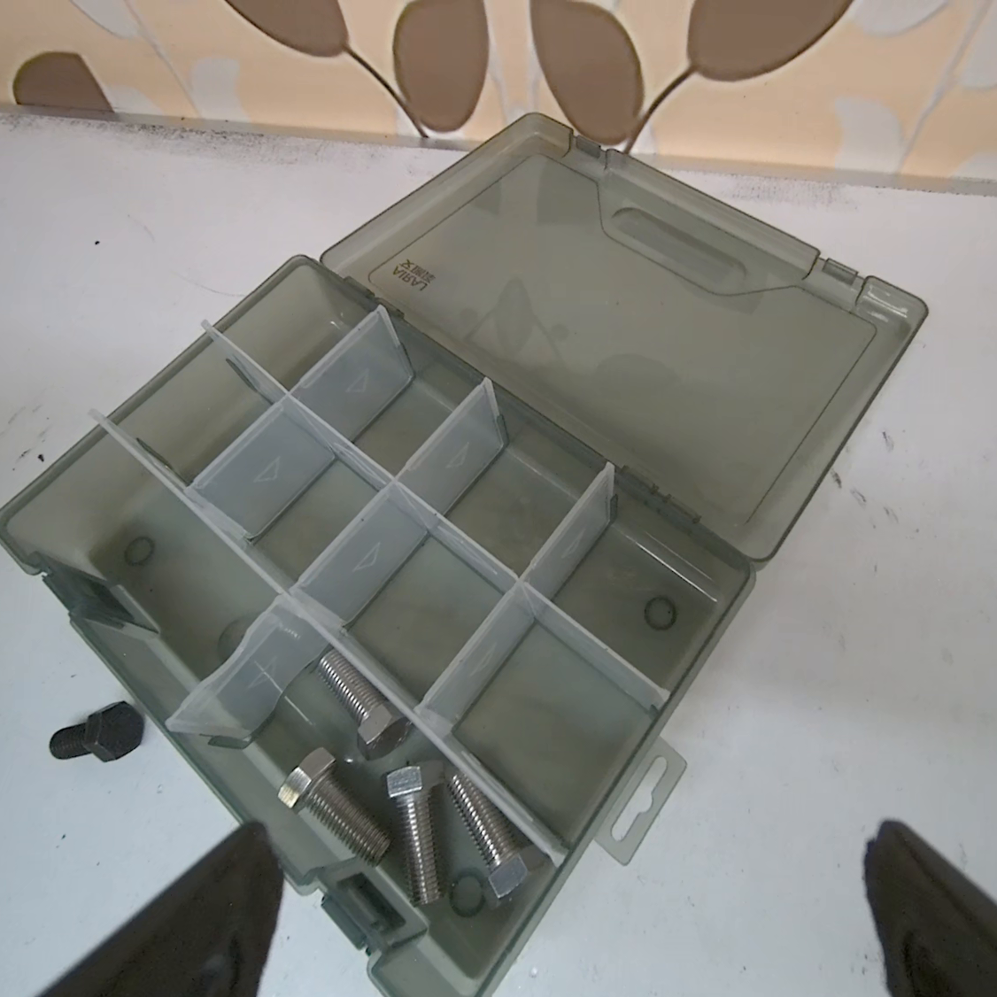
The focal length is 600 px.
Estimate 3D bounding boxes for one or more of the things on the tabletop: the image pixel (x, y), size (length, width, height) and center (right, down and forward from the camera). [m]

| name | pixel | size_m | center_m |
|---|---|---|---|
| black plastic part | [361, 913] | [0.026, 0.012, 0.046] | [-0.047, 0.149, 0.233] |
| black plastic part | [85, 596] | [0.039, 0.012, 0.048] | [-0.182, 0.050, 0.307] |

